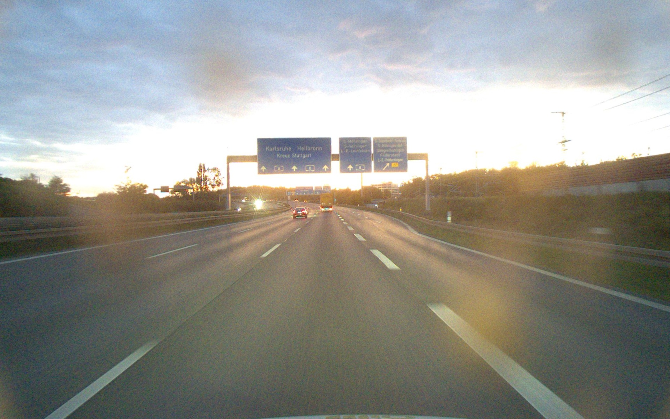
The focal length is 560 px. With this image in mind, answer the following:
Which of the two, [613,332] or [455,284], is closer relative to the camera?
[613,332]

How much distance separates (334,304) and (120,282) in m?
5.36

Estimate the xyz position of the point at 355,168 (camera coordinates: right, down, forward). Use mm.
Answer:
(1800, -4348, 68587)

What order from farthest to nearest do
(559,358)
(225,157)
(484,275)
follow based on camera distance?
(225,157) > (484,275) > (559,358)

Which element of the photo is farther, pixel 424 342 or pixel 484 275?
pixel 484 275

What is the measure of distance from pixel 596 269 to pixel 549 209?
98.7 ft

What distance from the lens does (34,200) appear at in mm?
74758

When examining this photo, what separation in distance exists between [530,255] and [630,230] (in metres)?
16.2

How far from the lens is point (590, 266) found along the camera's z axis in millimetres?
13601

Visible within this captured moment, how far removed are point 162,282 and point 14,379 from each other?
6.75 metres

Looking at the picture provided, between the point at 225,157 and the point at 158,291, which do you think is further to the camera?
the point at 225,157

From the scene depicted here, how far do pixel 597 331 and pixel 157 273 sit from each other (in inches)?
395

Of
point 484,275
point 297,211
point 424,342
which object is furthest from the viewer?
point 297,211

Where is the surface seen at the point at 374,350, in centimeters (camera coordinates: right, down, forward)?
(37, 150, 617)

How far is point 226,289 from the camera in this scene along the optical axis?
10.8 meters

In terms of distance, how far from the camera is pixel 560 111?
7301 cm

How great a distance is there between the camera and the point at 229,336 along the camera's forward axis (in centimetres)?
685

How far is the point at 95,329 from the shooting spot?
7.40m

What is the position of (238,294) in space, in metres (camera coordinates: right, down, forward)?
(-1.86, 1.53, 10.23)

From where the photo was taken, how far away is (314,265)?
15321mm

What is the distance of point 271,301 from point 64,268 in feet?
27.0

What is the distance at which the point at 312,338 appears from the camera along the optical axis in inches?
267

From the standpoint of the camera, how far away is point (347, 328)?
728cm
